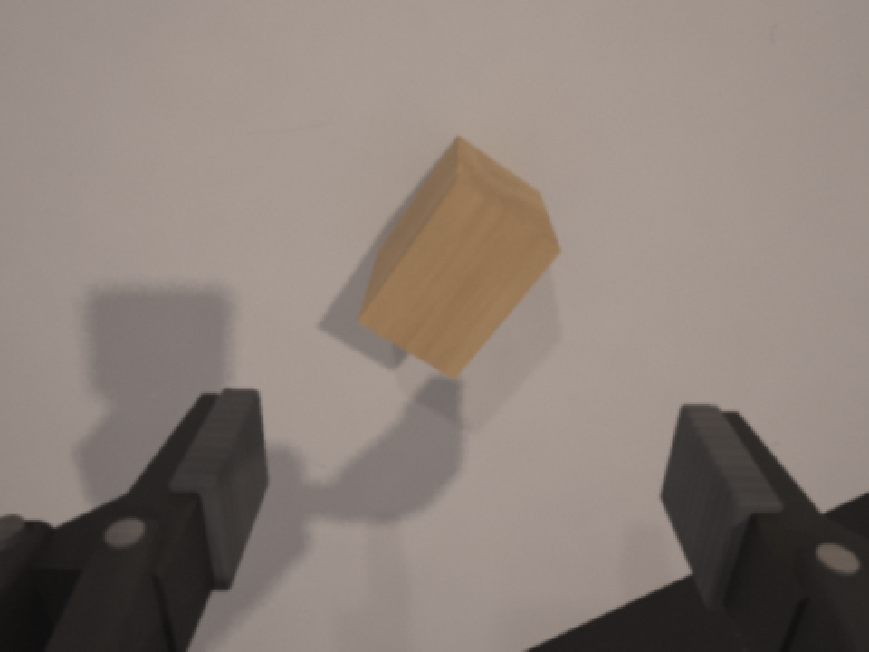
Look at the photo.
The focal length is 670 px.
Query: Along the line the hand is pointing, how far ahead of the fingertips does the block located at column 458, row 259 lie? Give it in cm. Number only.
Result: 5.9
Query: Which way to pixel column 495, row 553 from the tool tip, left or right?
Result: right
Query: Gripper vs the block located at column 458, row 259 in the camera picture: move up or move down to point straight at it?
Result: up
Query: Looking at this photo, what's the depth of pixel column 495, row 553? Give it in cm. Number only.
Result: 28.2
